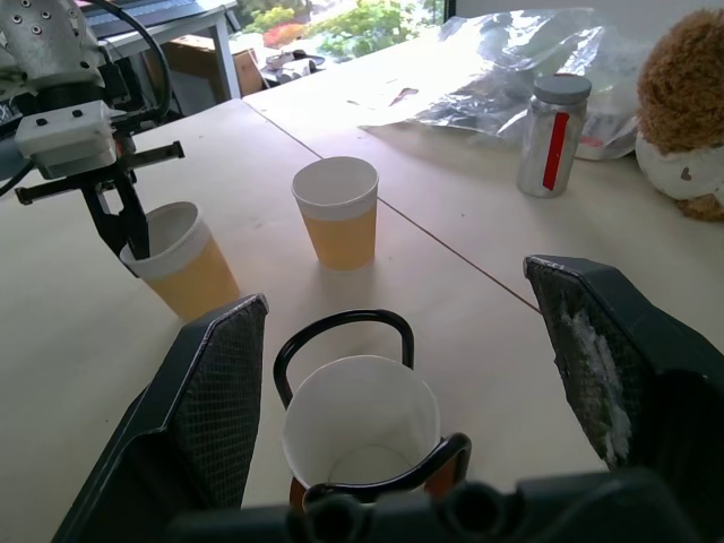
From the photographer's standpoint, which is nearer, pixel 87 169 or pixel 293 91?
pixel 87 169

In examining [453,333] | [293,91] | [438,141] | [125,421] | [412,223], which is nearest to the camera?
[125,421]

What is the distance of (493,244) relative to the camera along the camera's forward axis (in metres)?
0.411

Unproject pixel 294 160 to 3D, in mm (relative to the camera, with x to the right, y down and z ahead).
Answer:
(-80, -142, 572)

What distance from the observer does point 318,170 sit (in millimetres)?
383

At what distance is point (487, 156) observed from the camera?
52.3 cm

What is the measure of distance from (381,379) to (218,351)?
0.520 ft

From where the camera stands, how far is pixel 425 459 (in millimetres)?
169

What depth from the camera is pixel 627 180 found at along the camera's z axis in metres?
0.473

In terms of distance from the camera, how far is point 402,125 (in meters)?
0.605

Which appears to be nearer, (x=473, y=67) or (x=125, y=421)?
(x=125, y=421)

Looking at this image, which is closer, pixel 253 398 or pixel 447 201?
pixel 253 398

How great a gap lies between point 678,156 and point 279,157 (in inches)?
16.87

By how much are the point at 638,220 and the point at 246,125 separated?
0.523 m

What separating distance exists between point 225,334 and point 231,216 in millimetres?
414

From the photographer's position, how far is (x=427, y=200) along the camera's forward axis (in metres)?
0.466

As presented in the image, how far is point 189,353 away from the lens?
0.236 ft

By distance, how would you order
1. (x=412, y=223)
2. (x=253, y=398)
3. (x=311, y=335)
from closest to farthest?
(x=253, y=398) → (x=311, y=335) → (x=412, y=223)

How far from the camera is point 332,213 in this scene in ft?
1.136

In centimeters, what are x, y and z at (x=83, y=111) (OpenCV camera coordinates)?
(-16.2, -9.4, 26.0)

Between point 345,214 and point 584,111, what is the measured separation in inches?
10.04

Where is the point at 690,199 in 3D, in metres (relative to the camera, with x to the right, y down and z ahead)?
(0.309, -0.066, 0.408)

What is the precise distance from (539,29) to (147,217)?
20.34 inches
